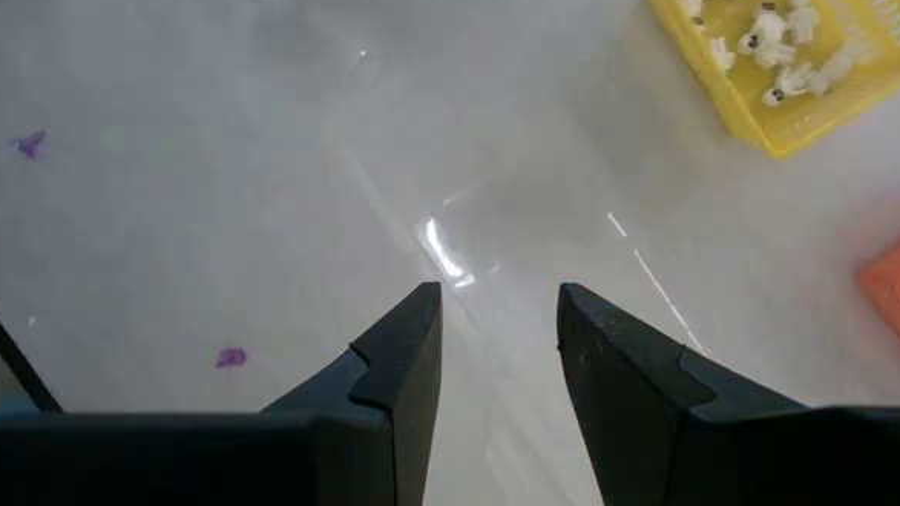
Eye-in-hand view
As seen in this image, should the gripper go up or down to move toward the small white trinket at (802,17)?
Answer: Up.
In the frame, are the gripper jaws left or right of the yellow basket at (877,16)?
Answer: Left.
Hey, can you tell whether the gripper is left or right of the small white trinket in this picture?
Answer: Left.
